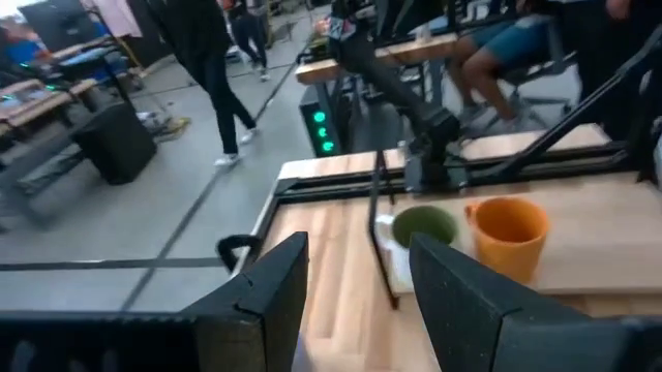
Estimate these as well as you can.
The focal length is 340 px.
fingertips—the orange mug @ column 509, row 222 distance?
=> 420 millimetres.
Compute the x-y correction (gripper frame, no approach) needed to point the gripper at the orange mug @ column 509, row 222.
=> Right by 231 millimetres / down by 145 millimetres.
